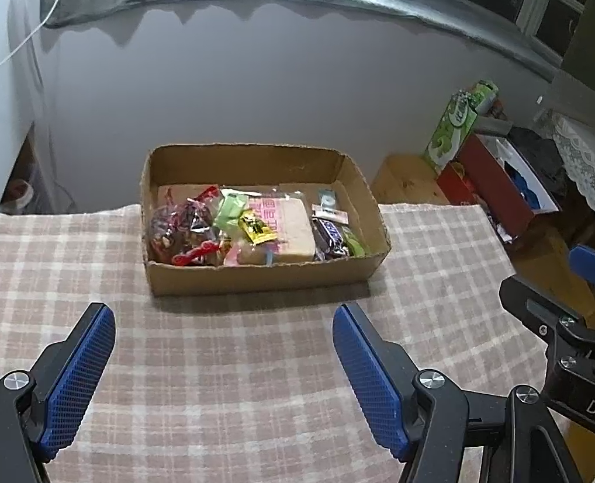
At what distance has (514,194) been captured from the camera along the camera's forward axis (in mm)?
795

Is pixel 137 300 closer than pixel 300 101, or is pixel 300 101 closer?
pixel 137 300

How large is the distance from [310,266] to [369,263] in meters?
0.07

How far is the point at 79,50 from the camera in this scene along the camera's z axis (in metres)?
0.55

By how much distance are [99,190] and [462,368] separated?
3.042ft

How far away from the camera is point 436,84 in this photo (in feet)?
2.91

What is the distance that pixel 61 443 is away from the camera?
61mm

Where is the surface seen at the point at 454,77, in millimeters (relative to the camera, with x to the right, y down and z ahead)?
(466, -442, 876)

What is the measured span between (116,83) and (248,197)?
50.7 centimetres

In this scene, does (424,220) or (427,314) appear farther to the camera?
(424,220)

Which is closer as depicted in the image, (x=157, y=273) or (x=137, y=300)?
(x=157, y=273)

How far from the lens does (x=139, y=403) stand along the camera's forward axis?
0.28 m

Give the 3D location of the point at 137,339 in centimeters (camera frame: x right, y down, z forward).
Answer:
(-15.0, 9.7, 31.3)

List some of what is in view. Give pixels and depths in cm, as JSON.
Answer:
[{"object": "pink-labelled cake", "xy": [289, 225], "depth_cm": 39.8}, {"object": "shallow cardboard box", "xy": [260, 277], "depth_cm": 34.6}, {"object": "red packet", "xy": [175, 226], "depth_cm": 34.3}, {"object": "checked tablecloth", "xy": [207, 385], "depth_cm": 30.8}]

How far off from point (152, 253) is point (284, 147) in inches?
8.54

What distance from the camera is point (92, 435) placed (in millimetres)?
243

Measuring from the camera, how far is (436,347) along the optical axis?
0.40 m

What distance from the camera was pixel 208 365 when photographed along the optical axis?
32.1 centimetres
